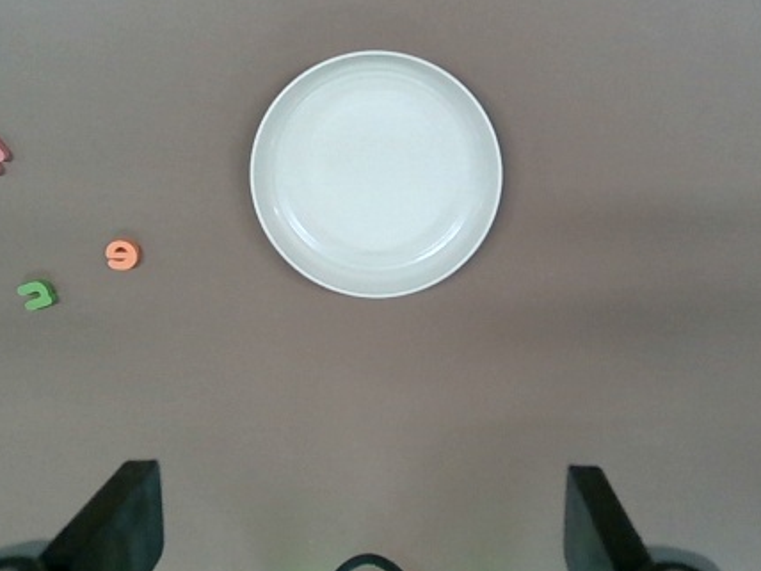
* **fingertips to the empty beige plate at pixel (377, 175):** 16.3 in
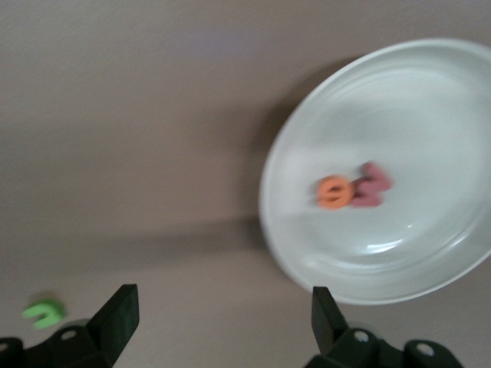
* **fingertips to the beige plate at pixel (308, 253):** 3.8 in
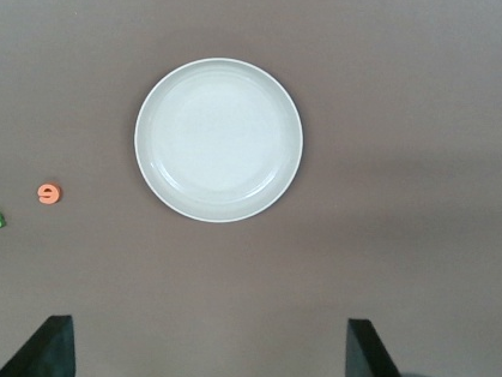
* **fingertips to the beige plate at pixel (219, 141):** 16.3 in
